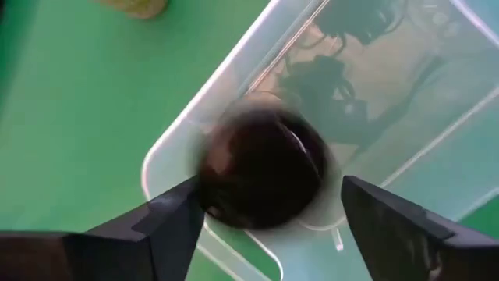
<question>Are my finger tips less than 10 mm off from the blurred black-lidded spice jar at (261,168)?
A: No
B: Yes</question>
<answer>A: No</answer>
